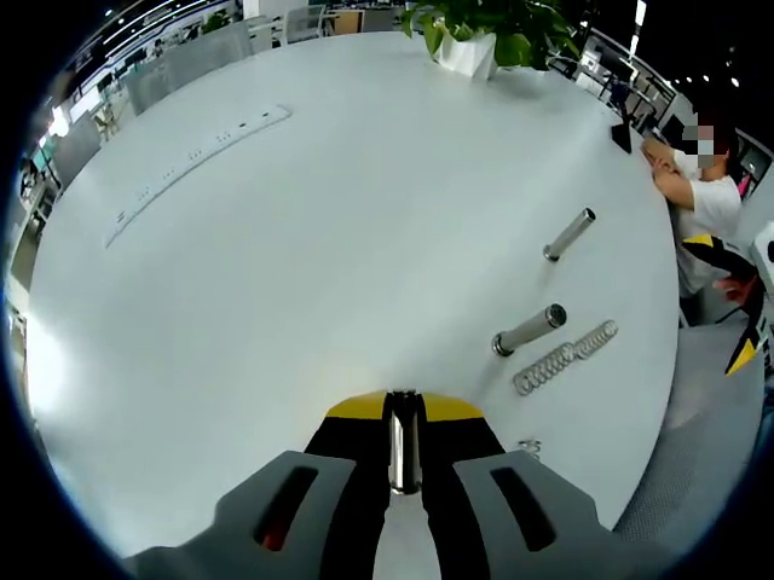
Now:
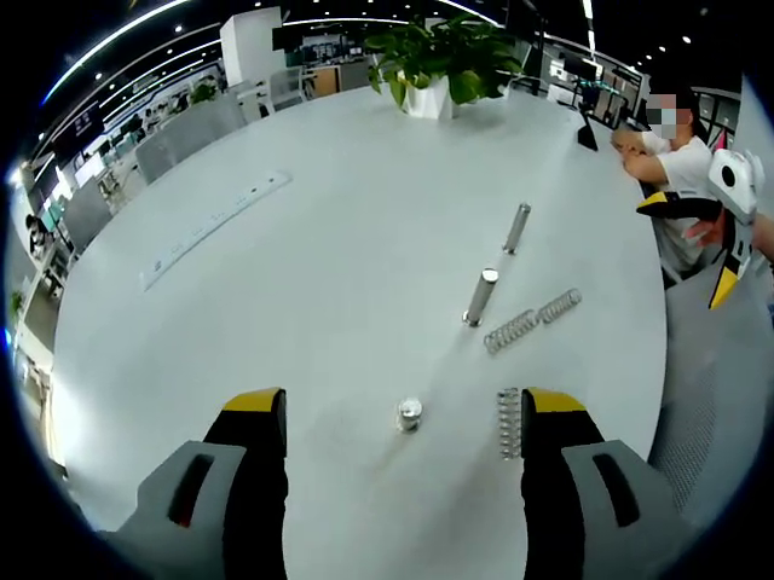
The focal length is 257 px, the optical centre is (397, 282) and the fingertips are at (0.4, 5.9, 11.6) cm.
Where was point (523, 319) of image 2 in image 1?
[558, 354]
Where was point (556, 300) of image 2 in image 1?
[593, 332]
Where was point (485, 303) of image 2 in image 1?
[531, 339]
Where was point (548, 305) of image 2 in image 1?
[585, 337]
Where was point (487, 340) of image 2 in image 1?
[518, 379]
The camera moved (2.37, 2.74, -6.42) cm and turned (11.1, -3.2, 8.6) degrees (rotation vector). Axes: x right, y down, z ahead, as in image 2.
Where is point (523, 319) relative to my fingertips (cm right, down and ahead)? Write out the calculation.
Match in image 1: (558, 354)
Lens distortion: too large to triangulate
Estimated depth ≈ 19.5 cm
Right of the camera ≈ 10.5 cm
Down from the camera ≈ 3.1 cm
From the fingertips = (right, down, depth) - fingertips = (10.5, 3.1, 19.5) - (0.4, 5.9, 11.6) = (10.1, -2.8, 7.9) cm
Between the fingers? no
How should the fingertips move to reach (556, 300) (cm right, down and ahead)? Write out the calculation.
Match in image 1: (593, 332)
Lens distortion: too large to triangulate
Estimated depth ≈ 20.2 cm
Right of the camera ≈ 14.5 cm
Down from the camera ≈ 1.6 cm
From the fingertips = (right, down, depth) - fingertips = (14.5, 1.6, 20.2) - (0.4, 5.9, 11.6) = (14.1, -4.3, 8.6) cm
Between the fingers? no
